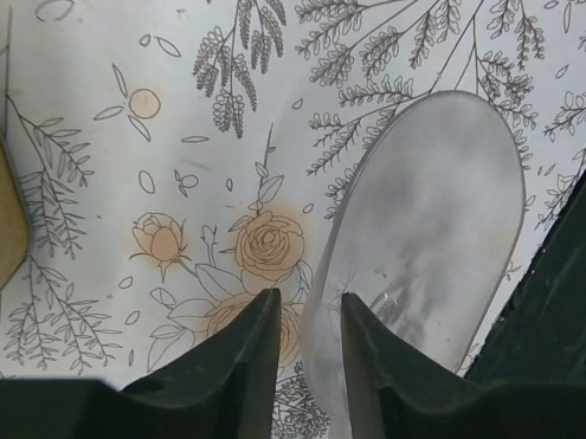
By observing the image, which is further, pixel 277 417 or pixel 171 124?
pixel 277 417

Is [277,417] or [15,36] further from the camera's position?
[277,417]

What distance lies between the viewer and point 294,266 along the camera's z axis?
0.180 meters

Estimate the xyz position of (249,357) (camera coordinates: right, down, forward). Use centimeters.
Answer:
(-0.8, 2.7, 8.8)

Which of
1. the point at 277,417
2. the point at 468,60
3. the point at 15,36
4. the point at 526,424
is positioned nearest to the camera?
the point at 526,424

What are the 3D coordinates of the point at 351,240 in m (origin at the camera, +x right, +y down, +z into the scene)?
(0.023, 0.008, 0.179)

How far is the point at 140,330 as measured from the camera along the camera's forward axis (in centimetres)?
18.0

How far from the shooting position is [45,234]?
16.0 centimetres

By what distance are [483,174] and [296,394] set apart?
124 millimetres

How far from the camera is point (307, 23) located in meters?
0.148

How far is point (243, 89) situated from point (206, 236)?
0.174 ft

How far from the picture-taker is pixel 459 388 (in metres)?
0.072

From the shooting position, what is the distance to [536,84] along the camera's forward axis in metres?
0.168

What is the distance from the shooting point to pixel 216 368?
8.4cm

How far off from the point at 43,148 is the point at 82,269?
0.043 meters

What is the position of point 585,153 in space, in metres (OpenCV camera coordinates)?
(0.118, -0.027, 0.182)

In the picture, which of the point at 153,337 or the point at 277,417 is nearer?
the point at 153,337

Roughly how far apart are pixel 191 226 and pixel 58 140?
4.9 centimetres

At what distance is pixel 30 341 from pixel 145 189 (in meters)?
0.075

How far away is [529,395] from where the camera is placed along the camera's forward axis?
0.032m

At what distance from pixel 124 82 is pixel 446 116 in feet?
0.356

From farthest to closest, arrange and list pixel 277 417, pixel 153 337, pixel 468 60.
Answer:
pixel 277 417, pixel 153 337, pixel 468 60

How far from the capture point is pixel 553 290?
208 mm
